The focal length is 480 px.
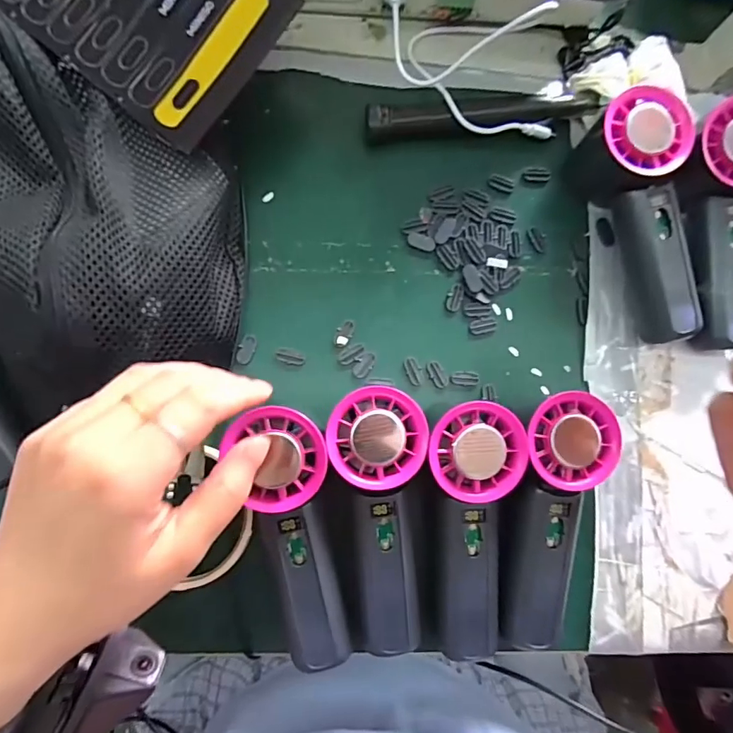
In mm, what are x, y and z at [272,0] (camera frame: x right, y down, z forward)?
(-52, -204, 283)

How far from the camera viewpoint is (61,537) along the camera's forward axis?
0.16 metres

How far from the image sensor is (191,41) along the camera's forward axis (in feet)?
0.94

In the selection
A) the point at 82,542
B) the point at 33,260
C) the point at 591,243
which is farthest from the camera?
the point at 591,243

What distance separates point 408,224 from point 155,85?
170mm

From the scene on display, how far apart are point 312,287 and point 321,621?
0.21m

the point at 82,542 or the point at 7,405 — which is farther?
the point at 7,405

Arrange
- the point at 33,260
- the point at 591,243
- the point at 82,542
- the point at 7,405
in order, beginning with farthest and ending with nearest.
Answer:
the point at 591,243
the point at 7,405
the point at 33,260
the point at 82,542

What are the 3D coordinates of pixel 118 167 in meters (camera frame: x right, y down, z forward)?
(-0.140, -0.112, 0.282)

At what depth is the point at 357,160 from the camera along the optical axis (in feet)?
1.13

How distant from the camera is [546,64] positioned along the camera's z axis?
362 mm

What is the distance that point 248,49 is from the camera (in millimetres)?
286

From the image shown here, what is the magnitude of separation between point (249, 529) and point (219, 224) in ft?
0.62

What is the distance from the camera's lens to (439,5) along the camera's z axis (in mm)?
342

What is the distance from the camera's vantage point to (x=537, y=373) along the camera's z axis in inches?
13.14

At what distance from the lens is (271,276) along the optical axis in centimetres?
32.6

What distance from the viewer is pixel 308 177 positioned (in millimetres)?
340

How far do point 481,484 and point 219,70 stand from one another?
0.920 feet

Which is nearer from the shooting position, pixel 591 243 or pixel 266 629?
pixel 266 629

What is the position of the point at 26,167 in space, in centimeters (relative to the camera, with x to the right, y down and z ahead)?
(-19.5, -11.3, 28.7)

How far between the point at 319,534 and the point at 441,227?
0.22 meters

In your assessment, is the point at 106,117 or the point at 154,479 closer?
the point at 154,479

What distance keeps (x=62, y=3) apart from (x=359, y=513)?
34.0 cm
